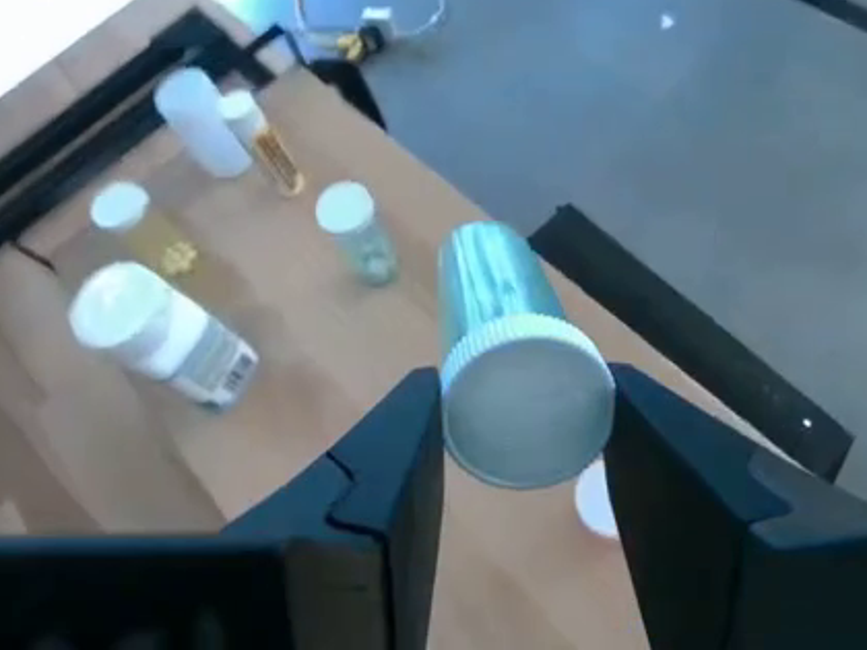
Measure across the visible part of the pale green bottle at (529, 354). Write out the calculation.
Real size: about 2.3 cm
Opposite edges: (442, 354), (599, 354)
Size in pixels = 599 - 442 = 157 px
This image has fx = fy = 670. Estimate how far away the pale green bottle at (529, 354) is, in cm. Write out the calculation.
Depth = focal length * real size / size in pixels = 670 * 2.3 / 157 = 9.8 cm
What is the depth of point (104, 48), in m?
0.704
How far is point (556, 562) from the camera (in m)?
0.281
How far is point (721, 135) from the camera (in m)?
1.527
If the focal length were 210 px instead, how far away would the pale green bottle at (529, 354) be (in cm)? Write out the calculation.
Depth = focal length * real size / size in pixels = 210 * 2.3 / 157 = 3.1 cm
